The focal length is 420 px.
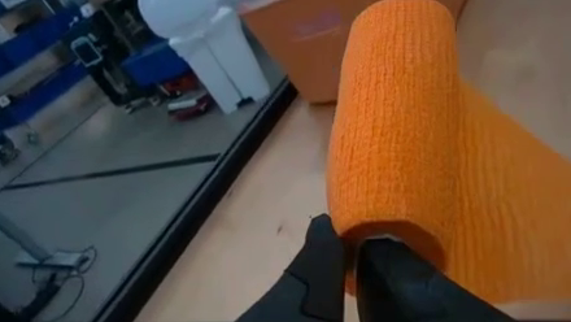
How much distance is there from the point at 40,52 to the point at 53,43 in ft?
0.535

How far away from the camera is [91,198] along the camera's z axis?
2.679 meters

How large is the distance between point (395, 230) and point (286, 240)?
21.2cm

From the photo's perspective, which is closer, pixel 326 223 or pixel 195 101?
pixel 326 223

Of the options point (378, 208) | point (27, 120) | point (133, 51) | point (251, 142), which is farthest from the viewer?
point (27, 120)

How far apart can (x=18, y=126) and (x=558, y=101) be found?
4.787 metres

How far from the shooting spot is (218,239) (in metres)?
0.344

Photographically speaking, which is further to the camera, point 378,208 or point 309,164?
point 309,164

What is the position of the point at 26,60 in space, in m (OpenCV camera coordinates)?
(-2.526, -0.982, 4.265)

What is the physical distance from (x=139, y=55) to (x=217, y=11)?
84.5cm

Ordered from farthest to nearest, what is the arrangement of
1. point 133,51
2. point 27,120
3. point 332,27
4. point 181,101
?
point 27,120 → point 133,51 → point 181,101 → point 332,27

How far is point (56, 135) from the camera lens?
4.219m

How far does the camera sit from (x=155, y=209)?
7.037ft

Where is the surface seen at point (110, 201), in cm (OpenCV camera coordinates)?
(-100.8, 23.8, 250.1)

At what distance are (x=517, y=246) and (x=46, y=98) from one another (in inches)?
191.92

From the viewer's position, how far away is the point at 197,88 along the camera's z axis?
3069 mm

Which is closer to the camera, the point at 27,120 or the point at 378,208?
the point at 378,208

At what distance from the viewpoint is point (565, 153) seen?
235 millimetres

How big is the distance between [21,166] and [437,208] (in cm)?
464.4

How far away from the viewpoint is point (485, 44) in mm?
375

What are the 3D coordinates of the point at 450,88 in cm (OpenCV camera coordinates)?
(4.8, -2.1, 12.0)

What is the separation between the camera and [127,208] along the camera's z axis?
2315 millimetres

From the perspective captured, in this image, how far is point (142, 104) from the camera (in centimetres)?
378.8
